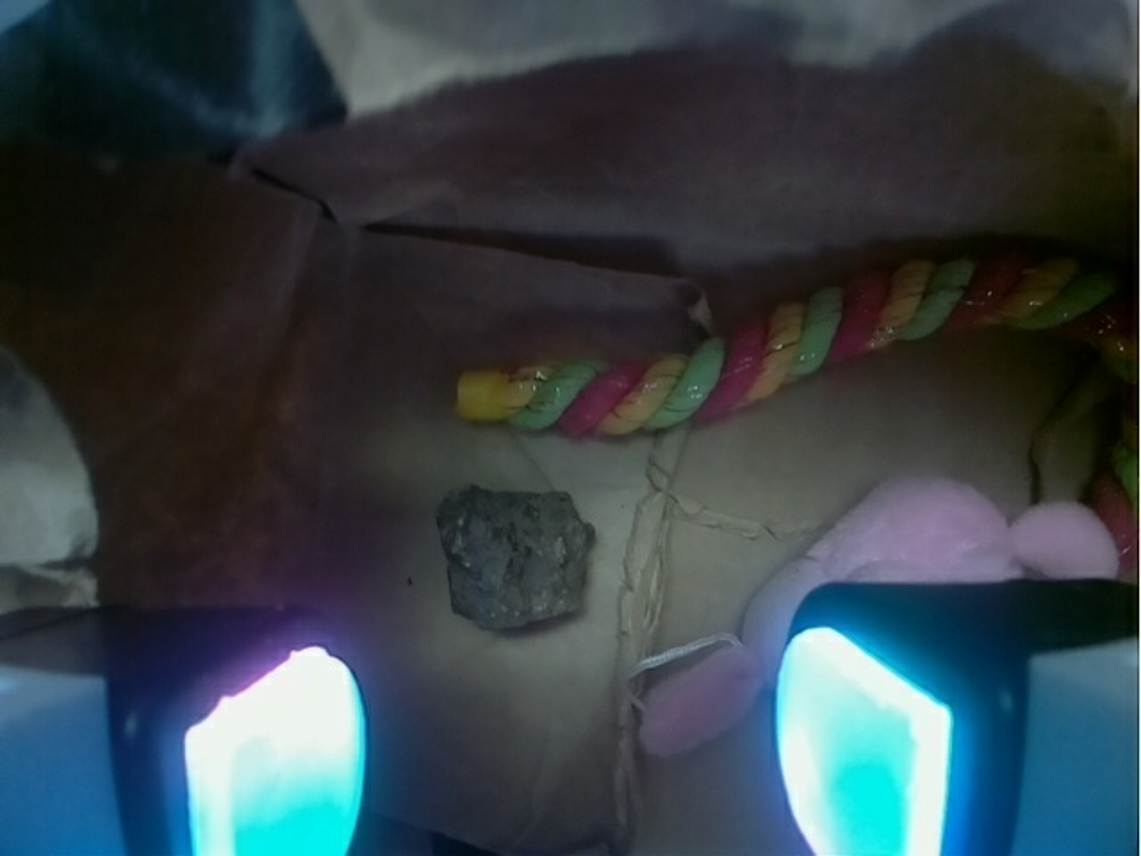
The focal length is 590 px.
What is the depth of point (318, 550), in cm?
15.5
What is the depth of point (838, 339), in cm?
13.2
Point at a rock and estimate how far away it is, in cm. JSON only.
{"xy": [517, 548], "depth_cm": 13.0}
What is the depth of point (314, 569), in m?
0.155
